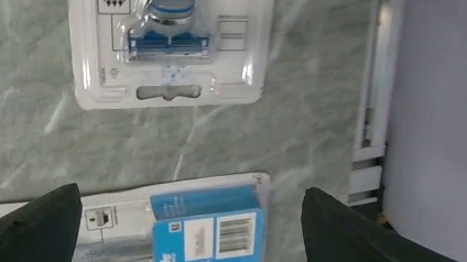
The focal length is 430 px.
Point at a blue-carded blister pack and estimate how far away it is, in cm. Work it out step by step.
Position in the image: (208, 231)
Opposite edges: (155, 254), (262, 248)
Span in pixels = sqrt((262 - 155)**2 + (254 - 248)**2) = 107 px
Physical span ~ 7.1 cm
Depth = focal length * physical span / span in pixels = 430 * 7.1 / 107 = 28.5 cm
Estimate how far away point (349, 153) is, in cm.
29.1
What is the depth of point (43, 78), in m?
0.223
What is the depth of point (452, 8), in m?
0.246
